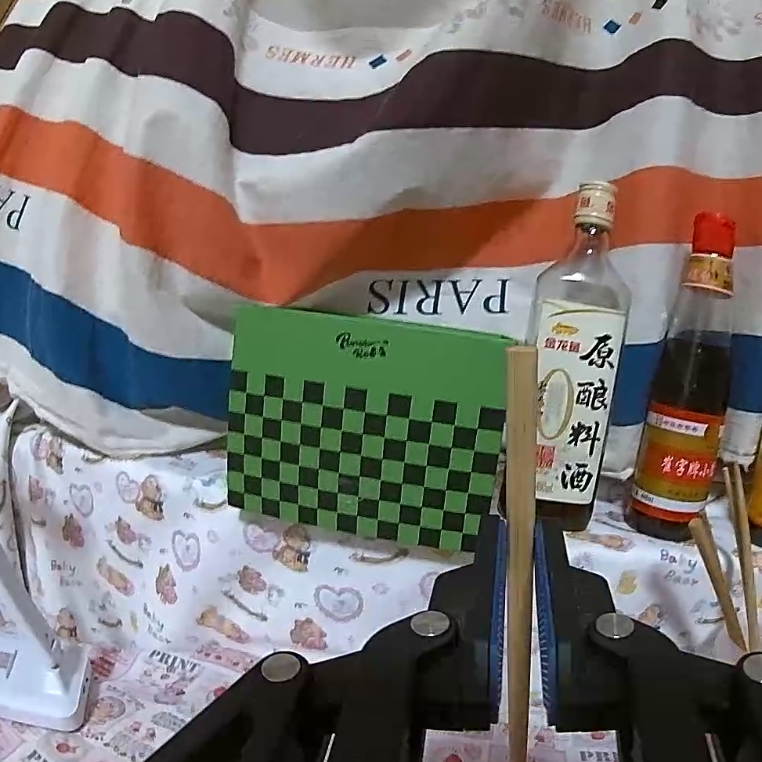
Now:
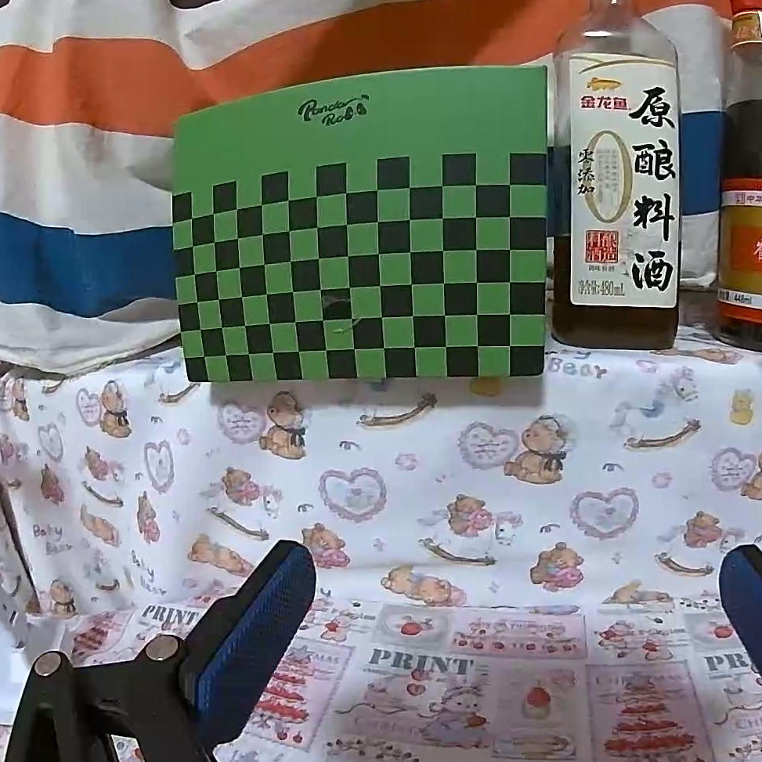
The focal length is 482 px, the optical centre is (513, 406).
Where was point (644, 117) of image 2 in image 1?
[591, 359]
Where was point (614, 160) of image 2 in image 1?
[561, 392]
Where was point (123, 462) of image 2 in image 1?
[150, 537]
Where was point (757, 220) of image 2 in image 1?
[668, 440]
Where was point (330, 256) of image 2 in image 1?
[348, 452]
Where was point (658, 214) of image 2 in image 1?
[587, 436]
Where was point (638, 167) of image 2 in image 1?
[579, 400]
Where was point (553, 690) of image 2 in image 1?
[464, 757]
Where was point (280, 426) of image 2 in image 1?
[291, 546]
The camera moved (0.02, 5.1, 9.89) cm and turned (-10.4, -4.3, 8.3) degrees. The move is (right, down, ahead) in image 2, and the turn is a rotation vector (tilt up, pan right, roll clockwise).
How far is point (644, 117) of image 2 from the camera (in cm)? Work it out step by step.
Match in image 1: (591, 359)
Lens distortion: too large to triangulate
Depth by eye ≈ 21.0 cm
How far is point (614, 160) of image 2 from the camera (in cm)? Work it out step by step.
Match in image 1: (561, 392)
Lens distortion: too large to triangulate
Depth by eye ≈ 21.9 cm
